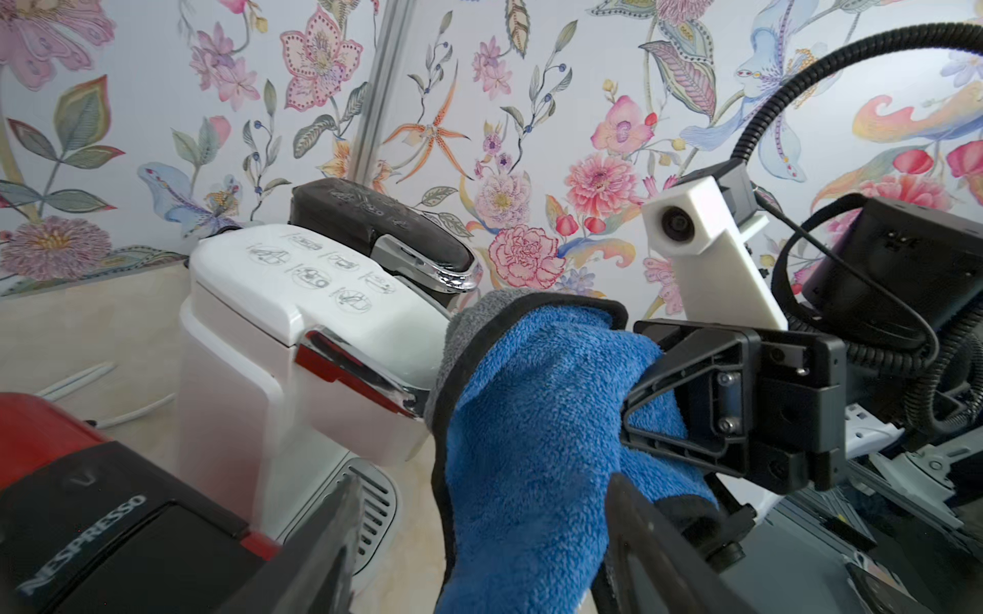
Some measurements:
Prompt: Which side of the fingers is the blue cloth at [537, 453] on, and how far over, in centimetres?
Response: 1.9cm to the right

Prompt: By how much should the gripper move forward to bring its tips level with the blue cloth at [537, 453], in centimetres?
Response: 2.8cm

